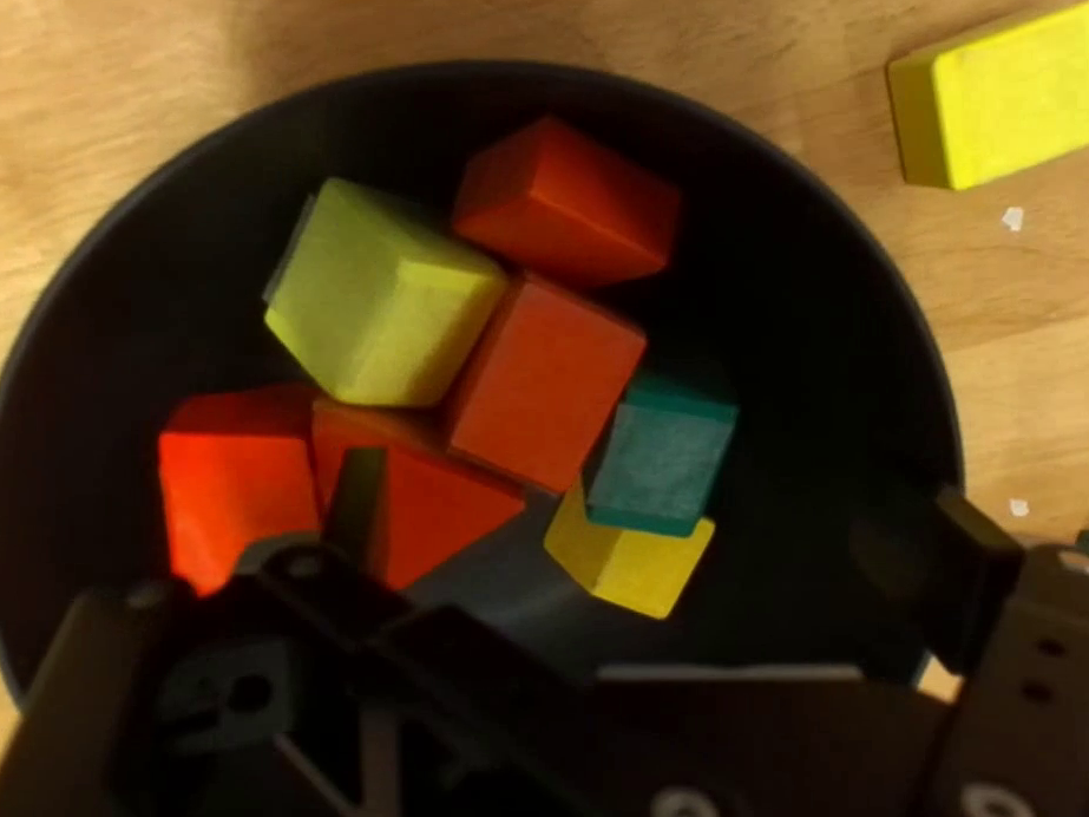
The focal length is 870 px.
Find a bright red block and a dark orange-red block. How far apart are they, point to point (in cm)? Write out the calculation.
Bright red block: pixel (241, 490), depth ≈ 15.8 cm
Dark orange-red block: pixel (566, 207), depth ≈ 14.7 cm
Offset in the image plane ≈ 7.6 cm
Depth offset = 15.8 - 14.7 = 1.1 cm
Total distance = √(offset in the image plane² + depth offset²) = √(7.6² + 1.1²) = 7.7 cm
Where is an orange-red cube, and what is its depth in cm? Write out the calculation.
Position in the image: (549, 386)
Edge pixels: (495, 468), (585, 299)
Size in the image = √((585 - 495)² + (468 - 299)²) = 191 px
Actual size ≈ 3.7 cm
Distance = focal length · actual size / size in the image = 870 · 3.7 / 191 = 16.9 cm
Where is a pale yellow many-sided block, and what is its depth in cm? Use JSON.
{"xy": [378, 296], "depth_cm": 15.4}
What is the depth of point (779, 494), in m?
0.194
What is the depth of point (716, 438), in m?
0.173
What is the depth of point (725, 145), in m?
0.138
